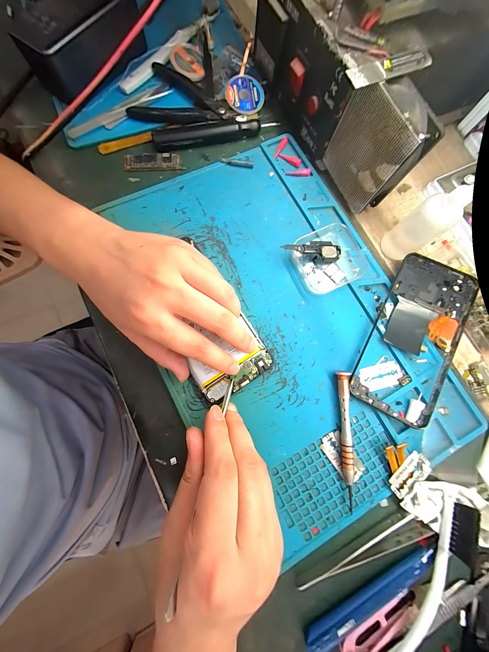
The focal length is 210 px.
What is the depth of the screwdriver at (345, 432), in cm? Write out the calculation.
Edges: (343, 371), (350, 510)
Actual size across the line of sight: about 12.4 cm
Size in pixels = sqrt((350 - 343)^2 + (510 - 371)^2) = 139 px
Distance from the camera = focal length * actual size / size in pixels = 210 * 12.4 / 139 = 18.7 cm
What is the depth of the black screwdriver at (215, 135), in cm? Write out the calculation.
Edges: (151, 142), (279, 123)
Actual size across the line of sight: about 14.7 cm
Size in pixels = sqrt((279 - 151)^2 + (142 - 123)^2) = 129 px
Distance from the camera = focal length * actual size / size in pixels = 210 * 14.7 / 129 = 23.9 cm
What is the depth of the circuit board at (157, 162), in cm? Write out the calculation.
Edges: (123, 162), (182, 162)
Actual size across the line of sight: about 6.5 cm
Size in pixels = 182 - 123 = 59 px
Distance from the camera = focal length * actual size / size in pixels = 210 * 6.5 / 59 = 23.1 cm
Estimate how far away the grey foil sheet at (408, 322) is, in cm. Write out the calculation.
Edges: (419, 304), (399, 349)
Actual size across the line of sight: about 4.9 cm
Size in pixels = sqrt((419 - 399)^2 + (349 - 304)^2) = 49 px
Distance from the camera = focal length * actual size / size in pixels = 210 * 4.9 / 49 = 21.0 cm
